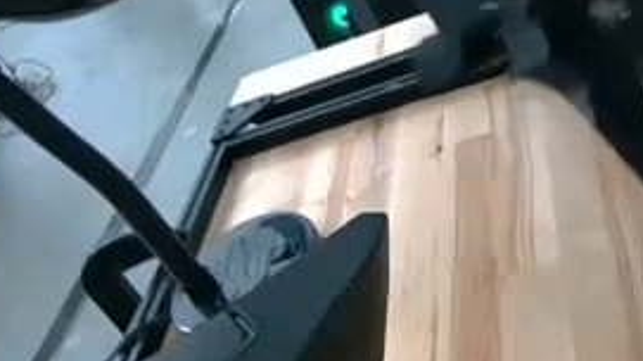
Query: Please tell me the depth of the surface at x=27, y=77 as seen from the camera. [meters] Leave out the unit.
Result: 4.691
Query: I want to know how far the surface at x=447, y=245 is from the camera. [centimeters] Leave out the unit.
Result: 57.1
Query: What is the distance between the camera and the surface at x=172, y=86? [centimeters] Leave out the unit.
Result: 362.6
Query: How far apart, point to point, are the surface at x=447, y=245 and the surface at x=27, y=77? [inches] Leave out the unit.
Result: 177.7
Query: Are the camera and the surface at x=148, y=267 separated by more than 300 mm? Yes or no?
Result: Yes.
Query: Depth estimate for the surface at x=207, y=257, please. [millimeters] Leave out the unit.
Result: 655
